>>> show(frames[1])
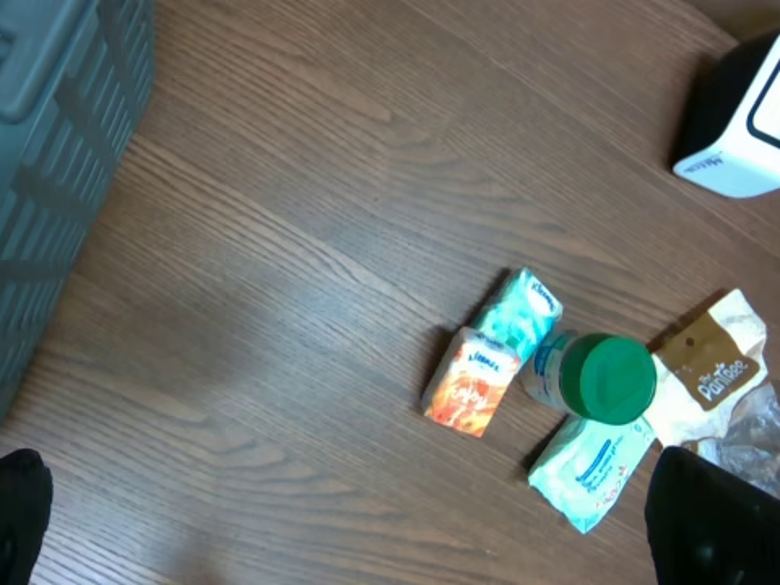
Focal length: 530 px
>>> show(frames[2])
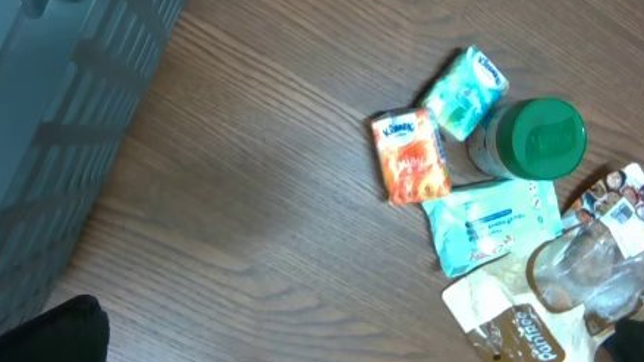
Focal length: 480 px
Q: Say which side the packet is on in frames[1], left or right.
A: right
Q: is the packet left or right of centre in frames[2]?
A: right
